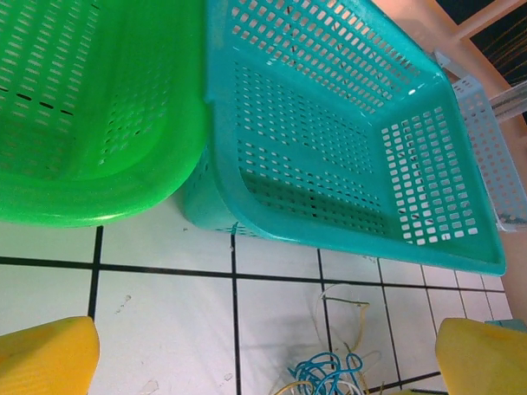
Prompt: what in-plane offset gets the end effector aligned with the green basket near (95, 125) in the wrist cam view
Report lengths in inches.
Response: left by 4.4in, then up by 0.9in

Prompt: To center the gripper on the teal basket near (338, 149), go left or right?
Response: right

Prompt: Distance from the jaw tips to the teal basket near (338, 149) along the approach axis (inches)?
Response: 13.0in

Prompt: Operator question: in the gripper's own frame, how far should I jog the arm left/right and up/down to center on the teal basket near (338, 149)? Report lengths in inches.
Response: right by 3.5in, then down by 1.8in

